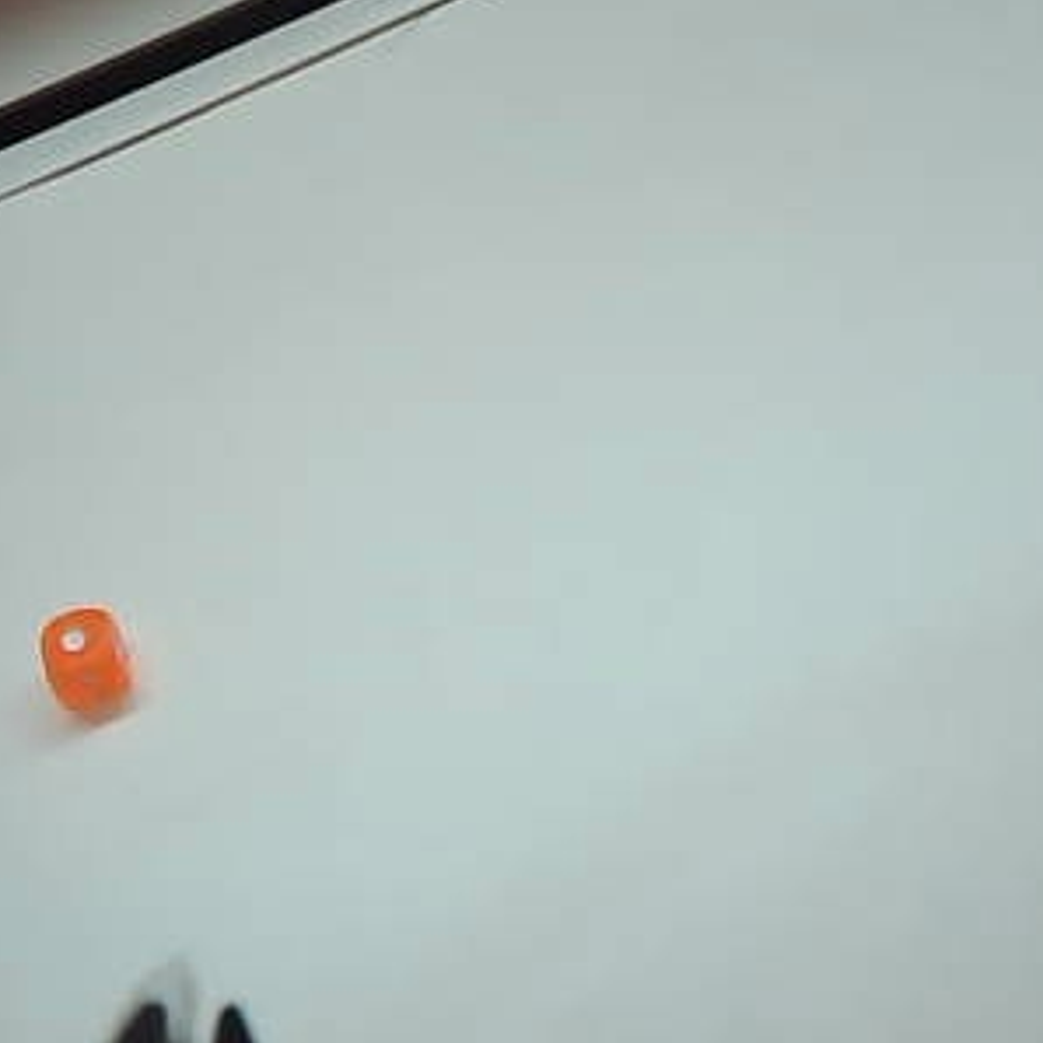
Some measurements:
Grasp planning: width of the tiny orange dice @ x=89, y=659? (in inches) 0.6
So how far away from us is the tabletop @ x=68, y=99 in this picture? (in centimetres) 35.2
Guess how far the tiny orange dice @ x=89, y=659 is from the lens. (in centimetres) 25.1
